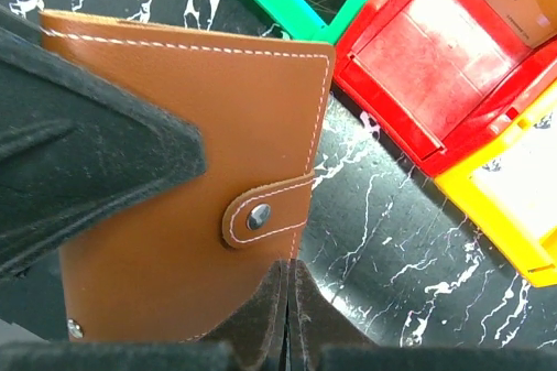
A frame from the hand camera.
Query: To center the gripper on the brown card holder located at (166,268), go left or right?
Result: Pretty sure it's left.
